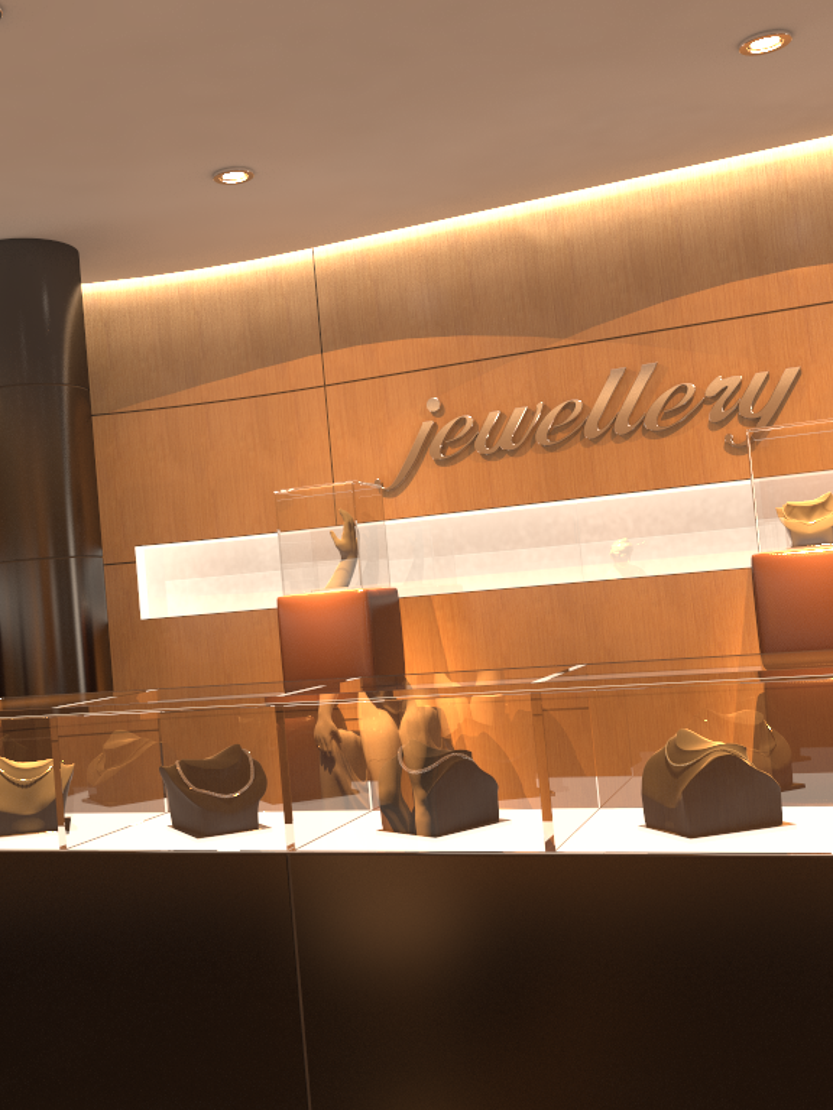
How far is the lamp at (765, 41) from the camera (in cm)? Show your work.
Edges: (738, 49), (792, 37)
Physical size ≈ 19.4 cm
Size in the image = √((792 − 738)² + (49 − 37)²) = 55 px
Focal length ≈ 1280 px
Depth = focal length × physical size ÷ size in the image = 1280 × 19.4 ÷ 55 = 451.5 cm
